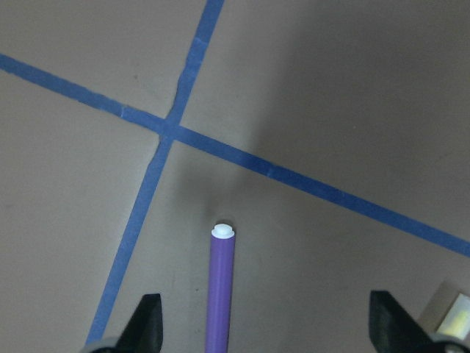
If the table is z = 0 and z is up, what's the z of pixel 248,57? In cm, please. ~0.0 cm
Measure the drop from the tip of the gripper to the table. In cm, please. ~7.4 cm
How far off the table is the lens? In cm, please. ~22.0 cm
